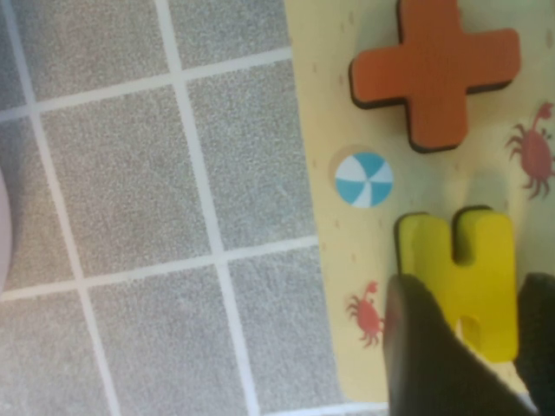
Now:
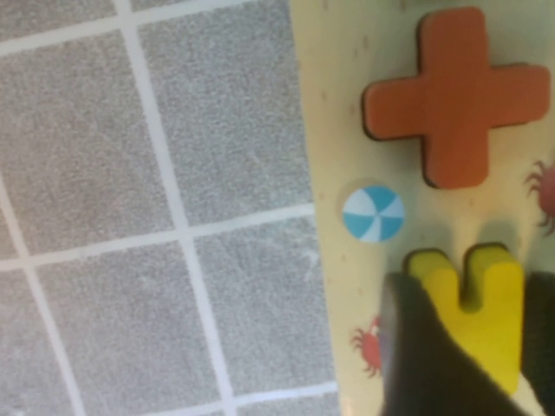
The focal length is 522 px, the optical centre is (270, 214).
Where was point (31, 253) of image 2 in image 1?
[85, 275]
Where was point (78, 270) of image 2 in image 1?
[125, 291]
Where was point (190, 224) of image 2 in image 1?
[225, 249]
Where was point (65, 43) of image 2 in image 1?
[125, 96]
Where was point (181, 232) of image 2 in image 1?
[217, 256]
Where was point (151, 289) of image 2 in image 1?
[188, 309]
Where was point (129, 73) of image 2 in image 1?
[178, 120]
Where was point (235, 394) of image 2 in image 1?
[262, 413]
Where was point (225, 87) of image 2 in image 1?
[258, 130]
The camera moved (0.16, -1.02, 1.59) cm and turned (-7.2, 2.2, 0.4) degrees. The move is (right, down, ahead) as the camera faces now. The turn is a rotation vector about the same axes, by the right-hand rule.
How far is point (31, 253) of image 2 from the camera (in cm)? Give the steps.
In image 1: (85, 275)
Lens distortion: small
Without the rotation = (85, 275) rotated by (7.2, -2.2, -0.4) degrees = (64, 211)
Disparity in y = 211 − 253 = -42 px
Pixels from centre = 211 − 214 = -3 px
Depth = (focal length × move down − pixels from centre × move ahead) / disparity = (522 × (-1.02) − (-3) × 1.59) / (-42) = (-532.44 − (-4.77)) / (-42) = -527.67 / (-42) = 12.6 cm
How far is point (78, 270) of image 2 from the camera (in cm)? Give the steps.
In image 1: (125, 291)
Lens distortion: small
Without the rotation = (125, 291) rotated by (7.2, -2.2, -0.4) degrees = (105, 226)
Disparity in y = 226 − 270 = -44 px
Pixels from centre = 226 − 214 = 12 px
Depth = (focal length × move down − pixels from centre × move ahead) / disparity = (522 × (-1.02) − 12 × 1.59) / (-44) = (-532.44 − 19.08) / (-44) = -551.52 / (-44) = 12.5 cm
